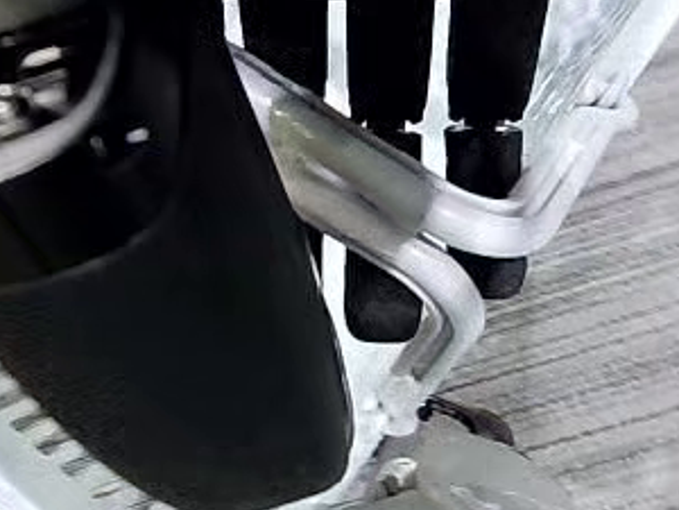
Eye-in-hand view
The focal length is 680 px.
Can you tell me which is farther away, the spot at pixel (290,325) or the spot at pixel (23,429)? Use a full sentence.
Of the spot at pixel (290,325) and the spot at pixel (23,429), the more distant from the viewpoint is the spot at pixel (23,429).

What is the distance between the camera and the spot at pixel (406,381)? Use a full sentence.
Measured from the camera, the spot at pixel (406,381) is 5.5 in away.

Give me the depth of the spot at pixel (274,298). Use a full sentence.
The distance between the lens and the spot at pixel (274,298) is 2.9 in.

What's the straight distance from the spot at pixel (23,429) over to the spot at pixel (211,12)? Use a full sentence.
A string stretched from the spot at pixel (23,429) to the spot at pixel (211,12) would measure 10.6 in.

